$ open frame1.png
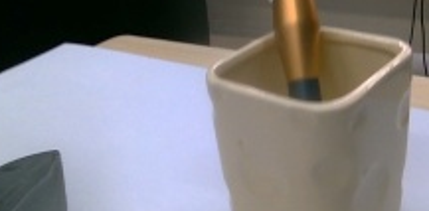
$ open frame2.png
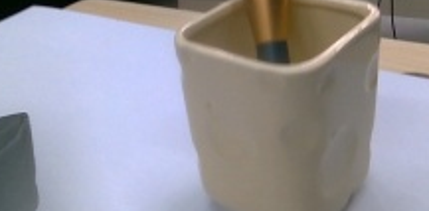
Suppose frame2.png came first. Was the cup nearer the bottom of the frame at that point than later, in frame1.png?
No.
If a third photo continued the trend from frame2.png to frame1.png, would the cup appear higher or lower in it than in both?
Lower.
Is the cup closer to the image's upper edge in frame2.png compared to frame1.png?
Yes.
